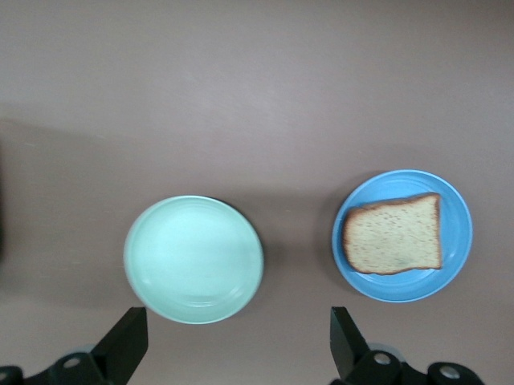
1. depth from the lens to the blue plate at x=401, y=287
Approximately 465 millimeters.
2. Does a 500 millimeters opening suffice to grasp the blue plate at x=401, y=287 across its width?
Yes
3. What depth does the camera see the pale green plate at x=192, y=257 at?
It's 472 millimeters away.
